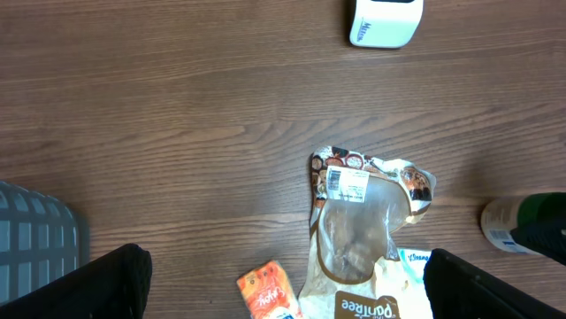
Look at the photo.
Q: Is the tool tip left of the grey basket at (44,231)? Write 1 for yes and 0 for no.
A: 0
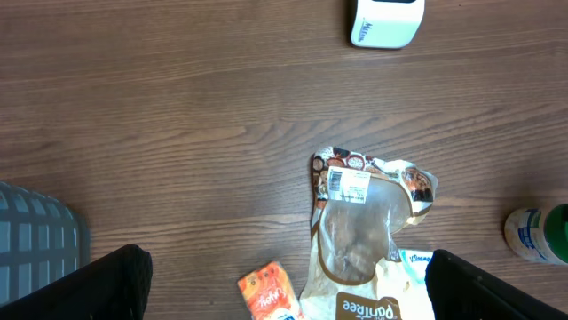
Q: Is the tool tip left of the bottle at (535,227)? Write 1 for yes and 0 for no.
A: 1
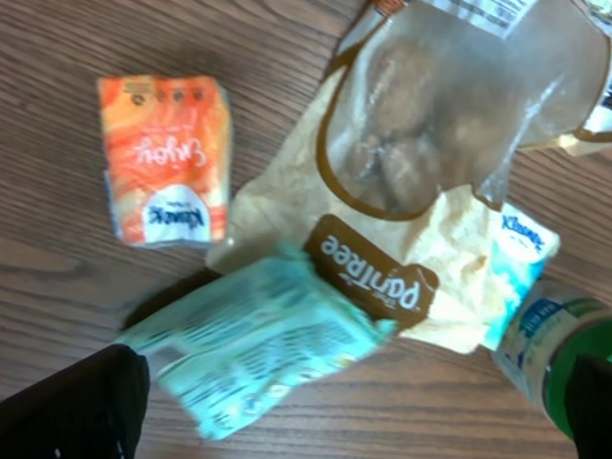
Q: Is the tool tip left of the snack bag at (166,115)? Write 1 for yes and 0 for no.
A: 0
